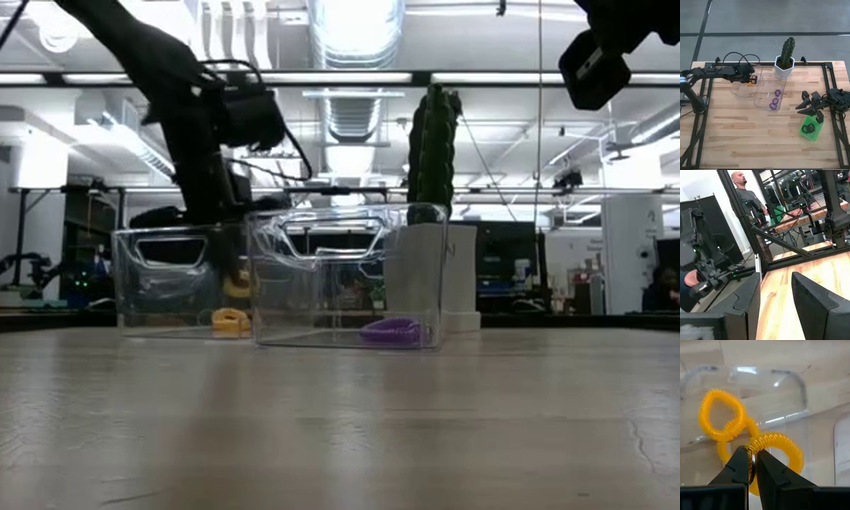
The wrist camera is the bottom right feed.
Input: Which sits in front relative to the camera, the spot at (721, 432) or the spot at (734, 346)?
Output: spot at (721, 432)
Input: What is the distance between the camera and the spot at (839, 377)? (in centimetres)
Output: 22.6
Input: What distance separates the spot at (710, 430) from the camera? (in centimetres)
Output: 14.8
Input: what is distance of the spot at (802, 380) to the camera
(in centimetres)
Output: 21.0
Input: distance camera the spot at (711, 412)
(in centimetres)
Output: 17.1
